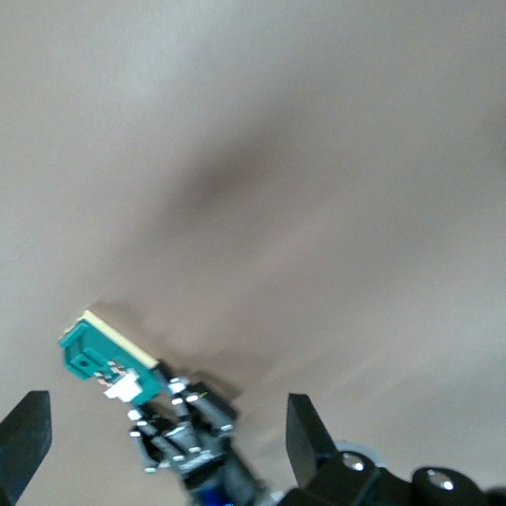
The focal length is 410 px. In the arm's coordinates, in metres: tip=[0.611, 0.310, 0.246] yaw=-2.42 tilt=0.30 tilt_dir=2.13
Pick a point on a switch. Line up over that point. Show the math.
Switch: at (94, 353)
Where the gripper would land: (198, 211)
Gap right in the image ≈ -0.106 m
Gap up in the image ≈ -0.137 m
Image right, in the arm's axes = (cos(yaw), sin(yaw)) = (cos(-2.42), sin(-2.42)) = (-0.751, -0.661)
Image up, in the arm's axes = (-sin(yaw), cos(yaw)) = (0.661, -0.751)
Move = gap right × image right + gap up × image up = -0.106 × (-0.751, -0.661) + (-0.137) × (0.661, -0.751) = (-0.011, 0.173) m
New position = tip + move = (0.611, 0.310) + (-0.011, 0.173) = (0.600, 0.483) m
Distance to move = √((-0.011)² + 0.173²) = 0.173 m
Lined up already (within 0.02 m)? 0.173 ≥ 0.02, so no
